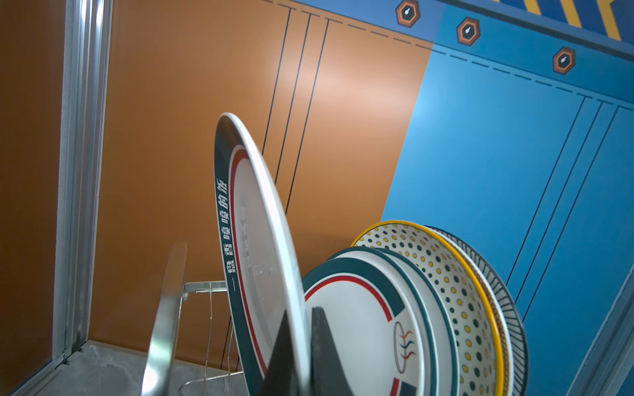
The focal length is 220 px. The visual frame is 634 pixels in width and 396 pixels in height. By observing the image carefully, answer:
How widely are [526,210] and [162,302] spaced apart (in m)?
0.66

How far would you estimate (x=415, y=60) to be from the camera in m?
0.43

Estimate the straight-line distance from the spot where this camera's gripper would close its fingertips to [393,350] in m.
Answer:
0.13

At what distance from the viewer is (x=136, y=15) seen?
41.5cm

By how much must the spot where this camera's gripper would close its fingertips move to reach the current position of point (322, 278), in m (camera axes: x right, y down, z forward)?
(0.017, 0.051, 0.183)

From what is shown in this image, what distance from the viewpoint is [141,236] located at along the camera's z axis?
1.598 ft

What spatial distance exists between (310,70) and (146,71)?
0.32 metres

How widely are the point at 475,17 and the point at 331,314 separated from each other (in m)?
0.55

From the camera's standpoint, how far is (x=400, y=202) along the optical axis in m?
0.48

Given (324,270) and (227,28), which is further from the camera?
(227,28)

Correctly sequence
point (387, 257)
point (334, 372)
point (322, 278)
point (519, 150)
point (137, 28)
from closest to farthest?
point (334, 372) < point (387, 257) < point (322, 278) < point (137, 28) < point (519, 150)

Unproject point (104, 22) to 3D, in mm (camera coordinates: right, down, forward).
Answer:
(-374, -289, 405)

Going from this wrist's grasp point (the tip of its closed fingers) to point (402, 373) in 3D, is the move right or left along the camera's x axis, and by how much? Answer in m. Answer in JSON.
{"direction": "right", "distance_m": 0.072}

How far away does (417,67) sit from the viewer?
16.93 inches

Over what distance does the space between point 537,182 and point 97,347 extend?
1015mm

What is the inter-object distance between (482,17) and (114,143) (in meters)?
0.75

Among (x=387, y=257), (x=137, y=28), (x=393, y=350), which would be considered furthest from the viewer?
(x=137, y=28)

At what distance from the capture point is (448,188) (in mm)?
470

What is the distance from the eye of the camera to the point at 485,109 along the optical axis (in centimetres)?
44.3

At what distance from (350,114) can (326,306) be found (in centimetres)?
33.4

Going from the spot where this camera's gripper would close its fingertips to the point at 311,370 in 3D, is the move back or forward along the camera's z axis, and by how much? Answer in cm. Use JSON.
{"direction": "back", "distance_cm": 2.9}

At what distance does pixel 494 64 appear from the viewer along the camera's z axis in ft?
1.41

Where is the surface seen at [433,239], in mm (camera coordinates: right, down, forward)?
(126, 45, 226)

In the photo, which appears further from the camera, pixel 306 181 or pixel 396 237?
pixel 306 181

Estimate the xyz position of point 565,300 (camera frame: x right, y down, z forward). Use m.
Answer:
(0.593, 0.236, 0.515)

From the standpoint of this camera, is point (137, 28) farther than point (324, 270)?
Yes

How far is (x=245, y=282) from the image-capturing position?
0.18 meters
